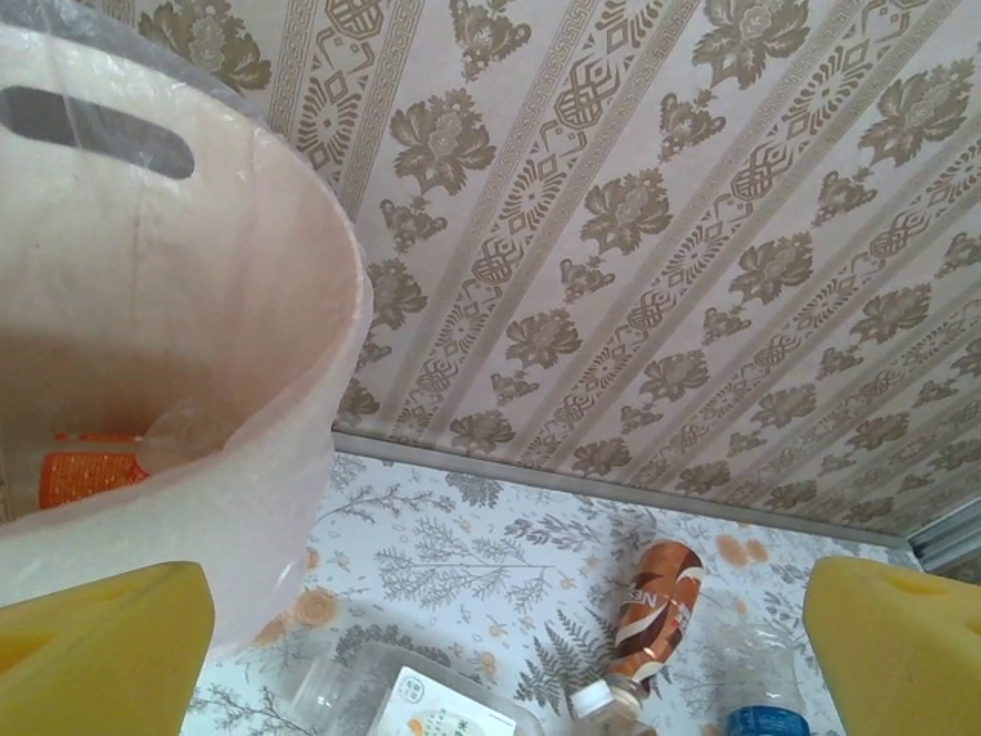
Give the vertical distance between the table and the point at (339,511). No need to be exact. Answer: 0 inches.
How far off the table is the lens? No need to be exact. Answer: 18 inches.
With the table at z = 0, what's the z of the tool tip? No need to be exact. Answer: 15 inches.
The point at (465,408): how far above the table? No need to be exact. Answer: 2 inches.
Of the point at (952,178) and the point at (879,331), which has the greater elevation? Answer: The point at (952,178).
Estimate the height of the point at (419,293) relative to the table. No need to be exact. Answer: 7 inches.
